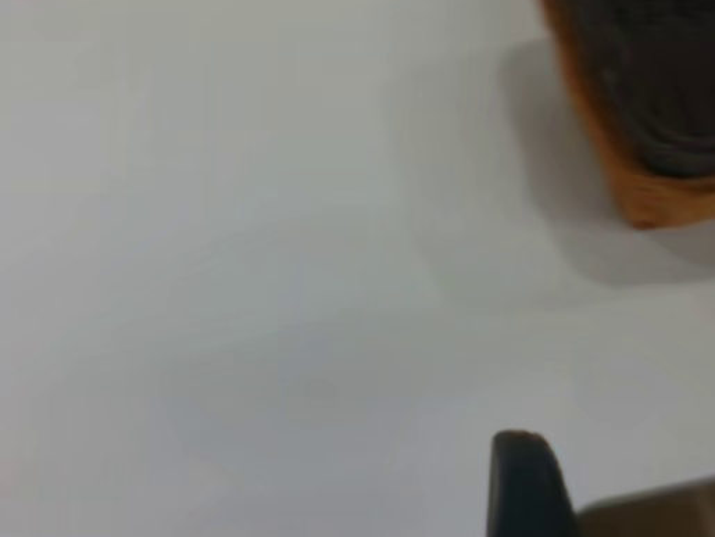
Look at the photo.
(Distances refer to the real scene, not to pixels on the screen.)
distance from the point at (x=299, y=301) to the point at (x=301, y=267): 24 mm
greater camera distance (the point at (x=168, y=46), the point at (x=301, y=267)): the point at (x=168, y=46)
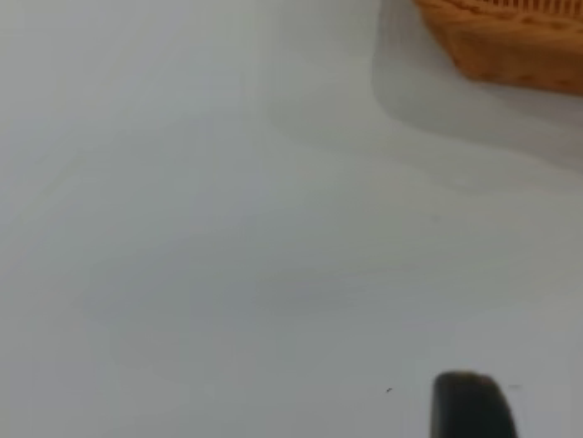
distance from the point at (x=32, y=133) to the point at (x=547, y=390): 294 mm
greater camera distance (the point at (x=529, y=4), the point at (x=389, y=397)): the point at (x=529, y=4)
